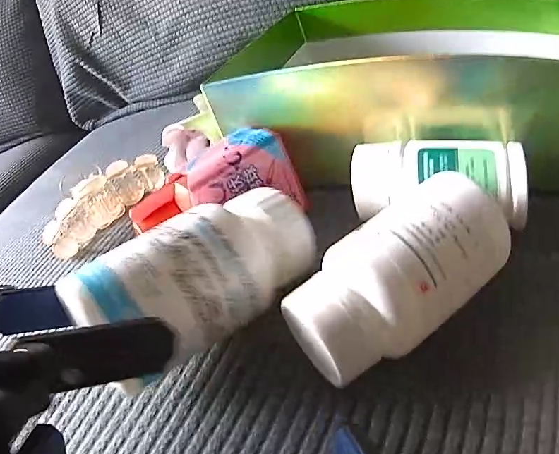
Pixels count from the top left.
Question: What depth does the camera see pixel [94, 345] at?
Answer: 11.6 cm

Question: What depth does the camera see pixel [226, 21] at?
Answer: 41.2 cm

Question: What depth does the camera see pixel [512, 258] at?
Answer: 17.4 cm

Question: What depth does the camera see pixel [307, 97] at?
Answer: 21.5 cm

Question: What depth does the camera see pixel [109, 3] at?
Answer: 45.2 cm

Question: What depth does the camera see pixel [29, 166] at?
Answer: 54.4 cm

